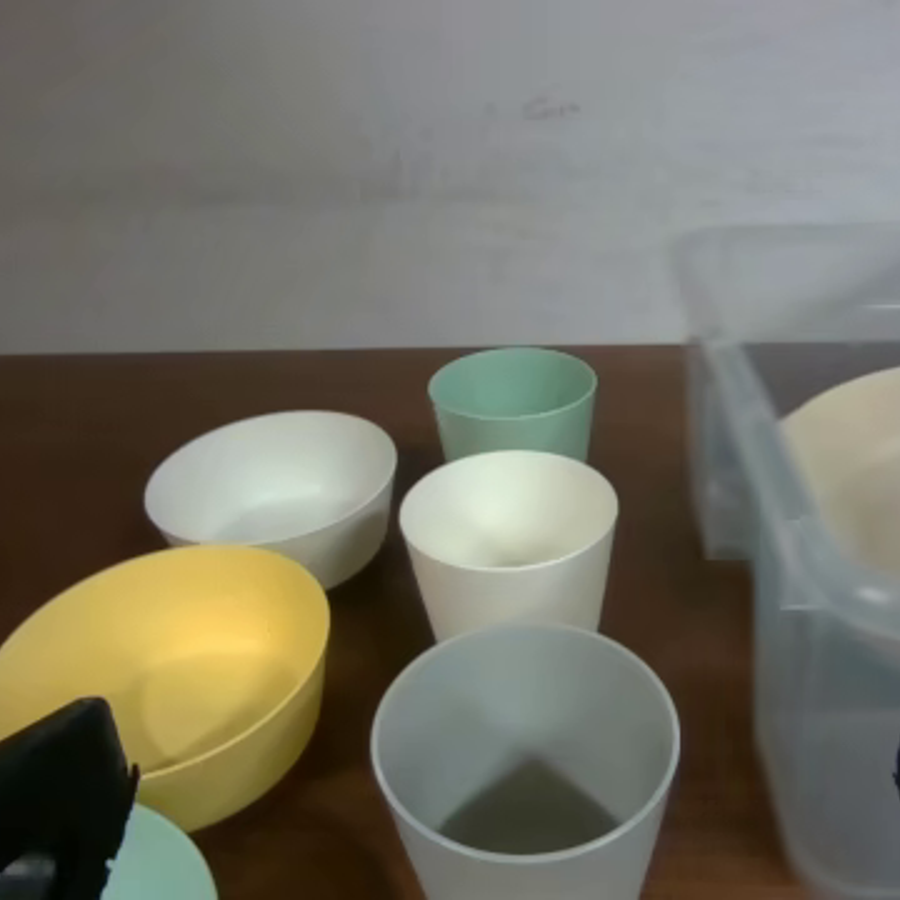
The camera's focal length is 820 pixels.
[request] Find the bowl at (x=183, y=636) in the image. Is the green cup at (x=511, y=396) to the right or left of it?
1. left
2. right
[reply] 2
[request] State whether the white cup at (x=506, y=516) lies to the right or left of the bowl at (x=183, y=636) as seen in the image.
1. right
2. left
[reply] 1
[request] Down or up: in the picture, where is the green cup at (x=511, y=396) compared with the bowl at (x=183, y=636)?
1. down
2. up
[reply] 2
